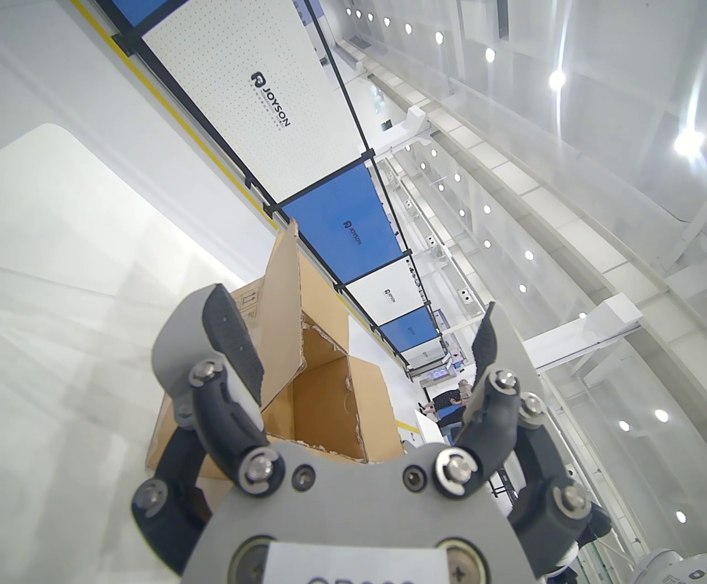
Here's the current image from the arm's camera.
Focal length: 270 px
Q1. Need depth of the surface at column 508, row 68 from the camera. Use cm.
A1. 439.8 cm.

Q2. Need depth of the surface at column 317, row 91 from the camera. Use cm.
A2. 192.6 cm.

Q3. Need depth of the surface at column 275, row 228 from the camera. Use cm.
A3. 257.7 cm.

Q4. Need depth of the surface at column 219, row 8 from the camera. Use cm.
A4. 146.1 cm.

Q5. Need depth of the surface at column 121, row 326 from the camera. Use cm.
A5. 33.5 cm.

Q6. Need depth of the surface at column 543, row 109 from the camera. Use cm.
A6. 423.7 cm.

